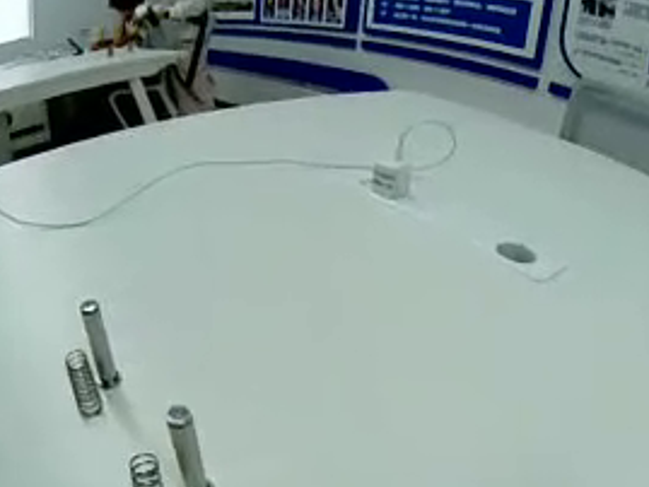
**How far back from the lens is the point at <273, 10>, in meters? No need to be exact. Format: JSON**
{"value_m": 3.49}

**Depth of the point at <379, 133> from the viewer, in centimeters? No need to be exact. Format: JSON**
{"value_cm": 83}

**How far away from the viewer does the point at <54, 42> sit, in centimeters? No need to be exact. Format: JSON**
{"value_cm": 381}

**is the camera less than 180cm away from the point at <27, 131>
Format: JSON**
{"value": false}

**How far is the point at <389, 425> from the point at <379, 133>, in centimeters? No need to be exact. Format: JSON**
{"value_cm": 63}

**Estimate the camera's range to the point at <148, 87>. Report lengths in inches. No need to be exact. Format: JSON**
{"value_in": 91}

